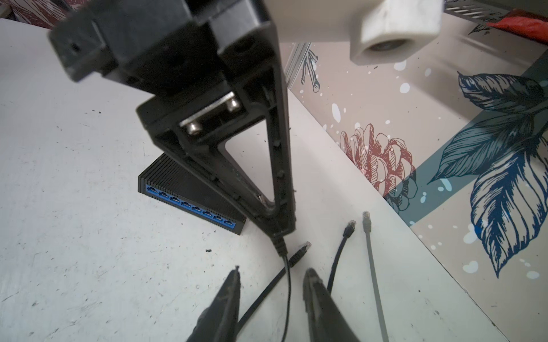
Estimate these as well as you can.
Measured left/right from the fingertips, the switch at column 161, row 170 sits 14.1 centimetres to the left.
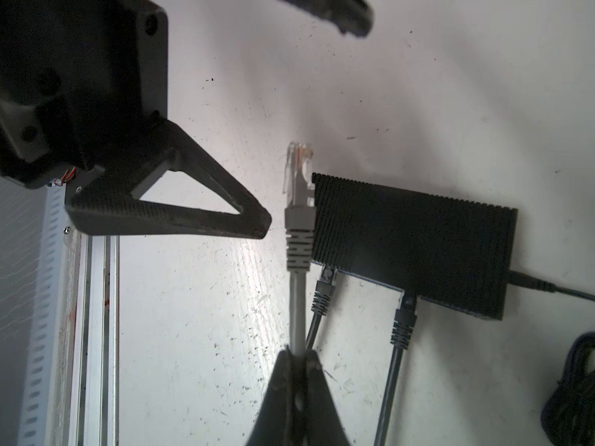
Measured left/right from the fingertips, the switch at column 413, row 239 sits 8.0 centimetres to the right.
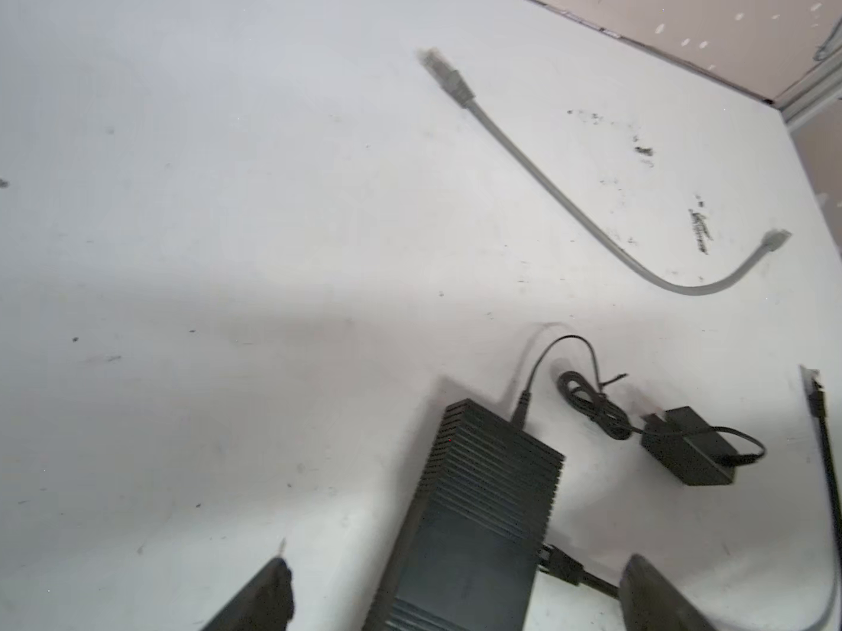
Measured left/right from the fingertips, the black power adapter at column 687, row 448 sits 15.4 centimetres to the right.
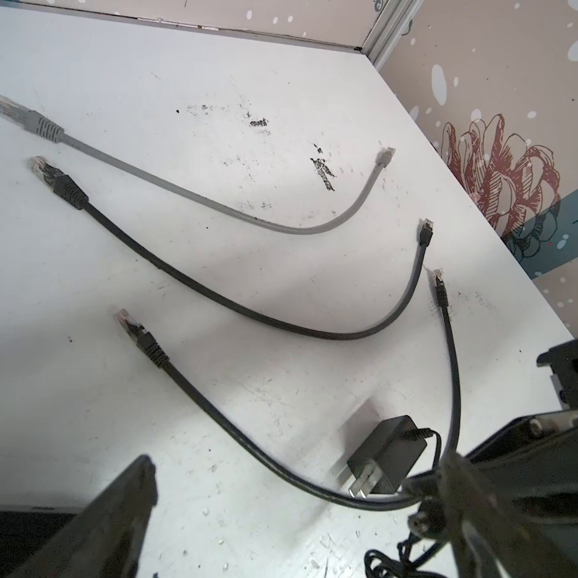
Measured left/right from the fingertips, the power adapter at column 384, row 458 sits 6.5 centimetres to the right.
